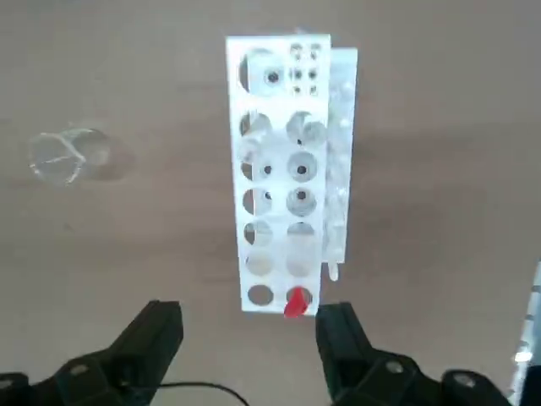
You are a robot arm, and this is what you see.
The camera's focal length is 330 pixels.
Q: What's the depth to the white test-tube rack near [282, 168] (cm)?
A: roughly 24.2 cm
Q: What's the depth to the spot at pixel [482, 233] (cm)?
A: roughly 34.8 cm
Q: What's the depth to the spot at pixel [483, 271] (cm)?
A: roughly 36.4 cm
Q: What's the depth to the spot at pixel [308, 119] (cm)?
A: roughly 22.8 cm
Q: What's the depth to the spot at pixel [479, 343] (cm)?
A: roughly 39.9 cm
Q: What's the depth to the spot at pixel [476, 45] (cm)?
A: roughly 28.6 cm
